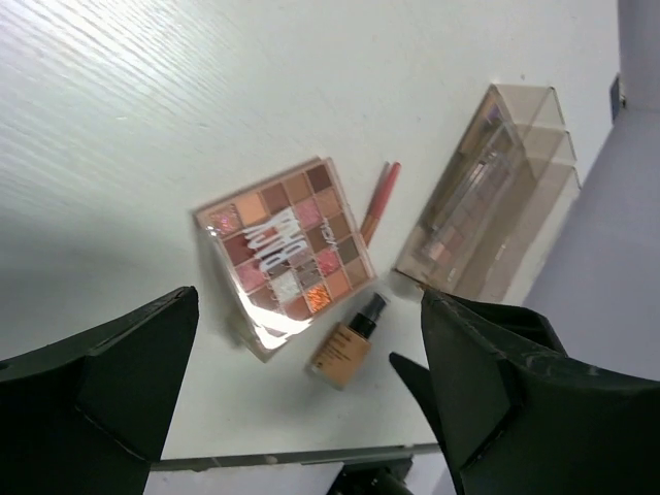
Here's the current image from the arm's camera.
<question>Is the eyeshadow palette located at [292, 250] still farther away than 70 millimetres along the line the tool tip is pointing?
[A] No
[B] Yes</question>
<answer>B</answer>
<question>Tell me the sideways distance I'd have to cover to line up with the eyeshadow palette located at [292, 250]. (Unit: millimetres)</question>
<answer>left by 16 millimetres</answer>
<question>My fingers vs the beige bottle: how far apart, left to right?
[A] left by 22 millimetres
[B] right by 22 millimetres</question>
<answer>B</answer>
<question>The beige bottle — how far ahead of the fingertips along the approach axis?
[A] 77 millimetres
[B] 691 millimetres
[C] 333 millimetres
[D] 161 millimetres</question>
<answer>A</answer>
